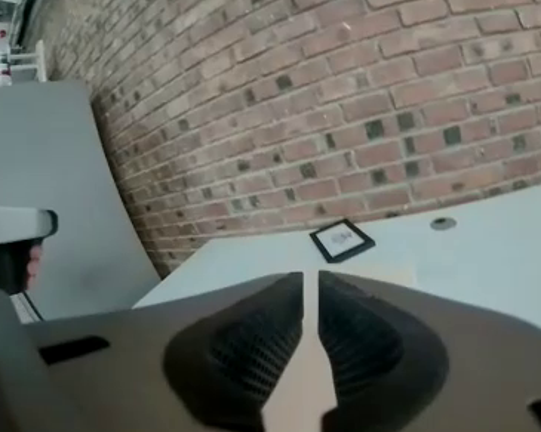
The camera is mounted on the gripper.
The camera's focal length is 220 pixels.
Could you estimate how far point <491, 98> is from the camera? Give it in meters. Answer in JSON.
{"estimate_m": 0.331}
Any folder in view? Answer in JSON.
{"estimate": false}
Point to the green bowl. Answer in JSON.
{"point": null}
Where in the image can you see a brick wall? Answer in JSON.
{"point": [402, 14]}
